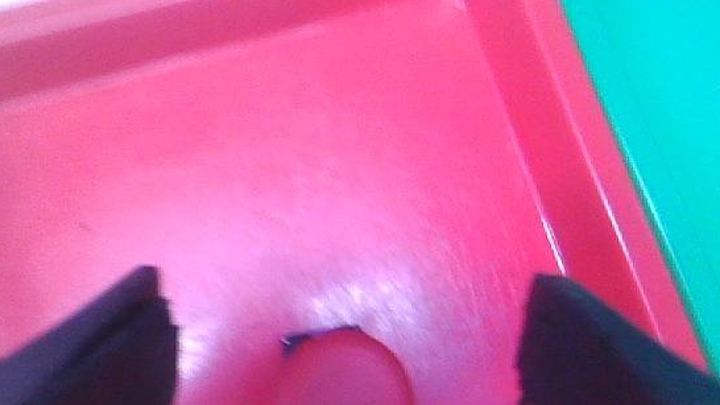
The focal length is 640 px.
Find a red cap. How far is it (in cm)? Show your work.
Pixel: (344, 403)
Endpoints: (276, 404), (414, 404)
Span in the image = 414 - 276 = 138 px
True span ~ 3.7 cm
Distance = focal length * true span / span in the image = 640 * 3.7 / 138 = 17.2 cm
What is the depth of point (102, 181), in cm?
24.9
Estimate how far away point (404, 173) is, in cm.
26.2
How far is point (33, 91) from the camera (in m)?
0.25
